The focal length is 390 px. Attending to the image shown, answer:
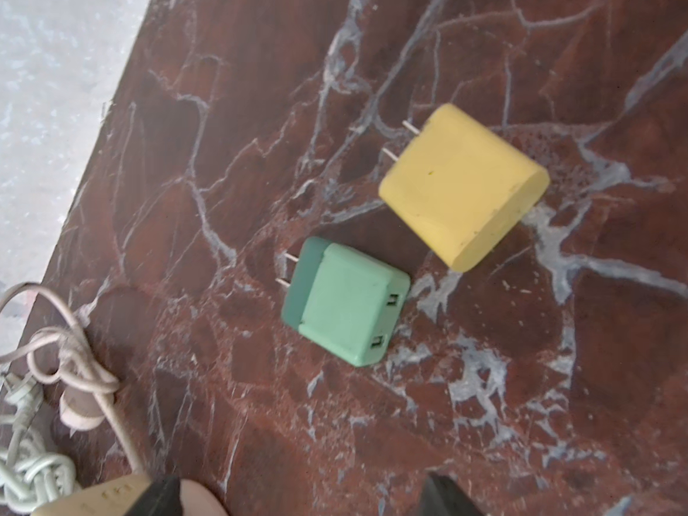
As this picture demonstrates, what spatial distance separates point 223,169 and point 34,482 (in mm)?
287

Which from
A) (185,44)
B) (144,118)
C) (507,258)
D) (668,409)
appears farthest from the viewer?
(144,118)

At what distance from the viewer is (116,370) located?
30.5 centimetres

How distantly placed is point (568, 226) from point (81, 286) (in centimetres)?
38.4

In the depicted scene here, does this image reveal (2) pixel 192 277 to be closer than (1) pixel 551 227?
No

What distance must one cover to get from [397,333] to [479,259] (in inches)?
1.83

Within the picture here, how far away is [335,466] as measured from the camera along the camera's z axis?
192 millimetres

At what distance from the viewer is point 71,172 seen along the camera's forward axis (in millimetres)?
391

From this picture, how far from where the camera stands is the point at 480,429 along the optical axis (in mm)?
160

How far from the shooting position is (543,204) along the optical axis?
0.156 metres

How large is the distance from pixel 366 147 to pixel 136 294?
0.217 meters

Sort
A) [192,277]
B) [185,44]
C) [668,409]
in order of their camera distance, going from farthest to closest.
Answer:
[185,44] > [192,277] > [668,409]

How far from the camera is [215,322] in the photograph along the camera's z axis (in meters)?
0.246

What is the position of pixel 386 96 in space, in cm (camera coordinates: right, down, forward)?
(1.9, -7.2, 19.5)

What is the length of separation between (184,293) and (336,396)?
13.5 centimetres

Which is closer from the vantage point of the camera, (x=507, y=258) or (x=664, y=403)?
(x=664, y=403)

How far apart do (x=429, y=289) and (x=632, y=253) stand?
69 mm

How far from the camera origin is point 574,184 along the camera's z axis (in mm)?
152

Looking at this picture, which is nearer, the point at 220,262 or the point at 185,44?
the point at 220,262

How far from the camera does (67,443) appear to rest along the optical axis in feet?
1.119

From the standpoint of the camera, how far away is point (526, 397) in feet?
0.502

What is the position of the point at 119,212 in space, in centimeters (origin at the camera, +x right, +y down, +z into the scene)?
(-19.4, -3.7, 32.1)

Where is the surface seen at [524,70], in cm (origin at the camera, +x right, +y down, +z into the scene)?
(6.9, -6.8, 16.4)
